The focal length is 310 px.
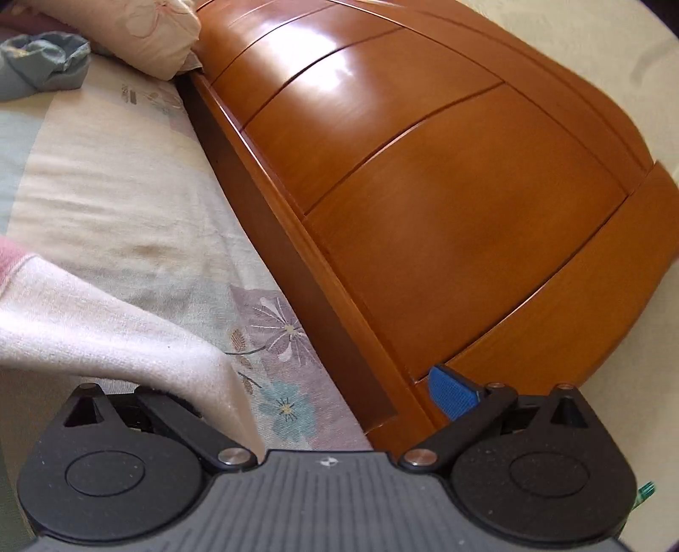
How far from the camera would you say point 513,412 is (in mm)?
76

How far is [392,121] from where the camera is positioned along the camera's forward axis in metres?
0.389

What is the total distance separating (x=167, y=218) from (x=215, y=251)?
6.9 cm

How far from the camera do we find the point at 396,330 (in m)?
0.340

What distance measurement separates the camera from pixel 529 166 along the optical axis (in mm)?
314

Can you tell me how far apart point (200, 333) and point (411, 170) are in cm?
30.3

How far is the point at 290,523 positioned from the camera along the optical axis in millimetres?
40

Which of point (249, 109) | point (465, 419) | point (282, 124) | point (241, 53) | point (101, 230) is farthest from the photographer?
point (241, 53)

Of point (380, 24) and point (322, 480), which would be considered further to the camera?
point (380, 24)

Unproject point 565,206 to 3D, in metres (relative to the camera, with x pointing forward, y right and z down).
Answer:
(0.287, 0.280, -0.101)

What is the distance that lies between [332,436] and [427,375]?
117mm

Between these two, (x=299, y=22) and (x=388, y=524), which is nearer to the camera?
(x=388, y=524)

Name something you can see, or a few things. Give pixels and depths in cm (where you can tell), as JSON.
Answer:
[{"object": "cuff", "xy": [127, 339]}, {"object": "headboard", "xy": [424, 191], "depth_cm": 35.1}]

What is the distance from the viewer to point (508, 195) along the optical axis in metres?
0.313

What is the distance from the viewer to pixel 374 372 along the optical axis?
1.058 ft

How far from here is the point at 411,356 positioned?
0.327 metres

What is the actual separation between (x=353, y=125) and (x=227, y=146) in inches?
9.29

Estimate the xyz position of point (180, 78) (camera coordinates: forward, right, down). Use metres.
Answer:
(0.656, -0.409, -0.589)
